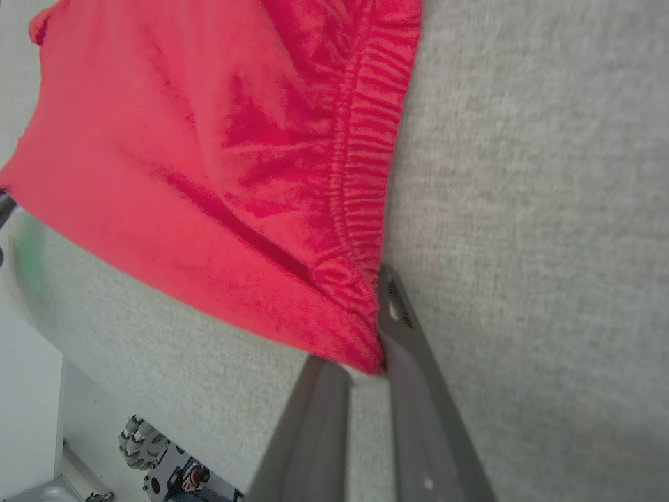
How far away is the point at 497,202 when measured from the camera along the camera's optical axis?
9.2 centimetres

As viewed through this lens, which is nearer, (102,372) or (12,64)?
(102,372)

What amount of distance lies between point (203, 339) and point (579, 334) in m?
0.148

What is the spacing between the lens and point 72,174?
0.689ft

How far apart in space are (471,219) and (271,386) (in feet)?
0.326

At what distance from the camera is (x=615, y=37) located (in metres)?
0.077

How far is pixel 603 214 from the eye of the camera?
79 millimetres

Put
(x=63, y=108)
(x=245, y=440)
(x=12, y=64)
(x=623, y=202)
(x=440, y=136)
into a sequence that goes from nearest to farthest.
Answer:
1. (x=623, y=202)
2. (x=440, y=136)
3. (x=245, y=440)
4. (x=63, y=108)
5. (x=12, y=64)

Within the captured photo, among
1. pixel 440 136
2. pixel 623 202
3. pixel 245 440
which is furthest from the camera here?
pixel 245 440

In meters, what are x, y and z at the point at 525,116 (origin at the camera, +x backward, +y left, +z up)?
(-0.088, -0.051, 0.036)

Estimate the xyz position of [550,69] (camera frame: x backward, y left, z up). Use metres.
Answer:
(-0.085, -0.056, 0.047)

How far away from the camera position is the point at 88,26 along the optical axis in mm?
202

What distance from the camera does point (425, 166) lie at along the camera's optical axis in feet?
0.335

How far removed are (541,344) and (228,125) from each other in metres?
0.114

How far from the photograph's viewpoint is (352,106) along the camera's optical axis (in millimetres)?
107

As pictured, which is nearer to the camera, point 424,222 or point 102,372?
point 424,222

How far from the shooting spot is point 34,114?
0.251 metres

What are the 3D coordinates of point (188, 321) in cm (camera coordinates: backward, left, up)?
(-16.8, 6.9, -3.4)

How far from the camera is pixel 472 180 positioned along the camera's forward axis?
9.5 centimetres

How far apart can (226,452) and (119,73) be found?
195 millimetres

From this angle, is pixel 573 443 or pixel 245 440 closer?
pixel 573 443

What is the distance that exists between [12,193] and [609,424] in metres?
0.355
